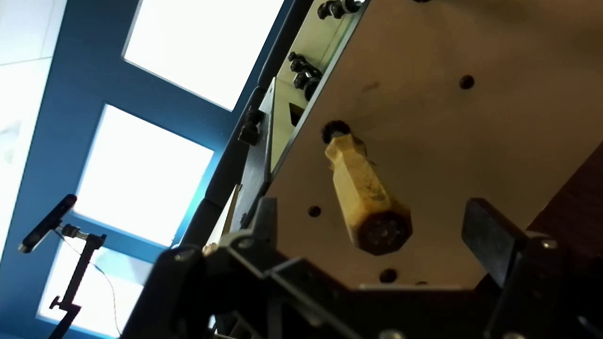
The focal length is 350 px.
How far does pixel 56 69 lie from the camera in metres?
3.644

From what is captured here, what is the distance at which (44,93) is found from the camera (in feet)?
12.162

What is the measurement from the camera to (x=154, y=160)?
4080mm

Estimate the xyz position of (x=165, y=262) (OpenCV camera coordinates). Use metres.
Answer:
(-0.041, 0.028, 0.104)

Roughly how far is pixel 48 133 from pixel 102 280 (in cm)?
198.7

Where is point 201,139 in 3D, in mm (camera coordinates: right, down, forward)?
(-1164, -352, 4041)

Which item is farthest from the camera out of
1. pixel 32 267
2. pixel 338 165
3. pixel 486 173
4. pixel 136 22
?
pixel 32 267

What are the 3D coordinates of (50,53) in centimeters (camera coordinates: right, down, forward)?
(-253.7, -117.2, 352.4)

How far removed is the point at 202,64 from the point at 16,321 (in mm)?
4241

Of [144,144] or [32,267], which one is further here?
[32,267]

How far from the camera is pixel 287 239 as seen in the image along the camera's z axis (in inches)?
15.23

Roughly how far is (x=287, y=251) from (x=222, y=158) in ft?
9.490

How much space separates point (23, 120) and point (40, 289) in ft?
7.550

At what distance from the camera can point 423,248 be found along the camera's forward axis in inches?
15.95

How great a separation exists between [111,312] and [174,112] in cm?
293.1

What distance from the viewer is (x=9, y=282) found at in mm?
4423

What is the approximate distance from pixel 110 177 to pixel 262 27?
2486 mm

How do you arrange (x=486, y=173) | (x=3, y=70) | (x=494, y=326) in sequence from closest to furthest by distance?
(x=494, y=326)
(x=486, y=173)
(x=3, y=70)

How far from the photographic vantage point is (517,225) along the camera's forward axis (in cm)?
40.2

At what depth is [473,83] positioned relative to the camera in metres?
0.328

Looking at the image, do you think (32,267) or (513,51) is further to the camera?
(32,267)

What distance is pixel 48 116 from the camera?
3797 millimetres

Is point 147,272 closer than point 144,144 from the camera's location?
No
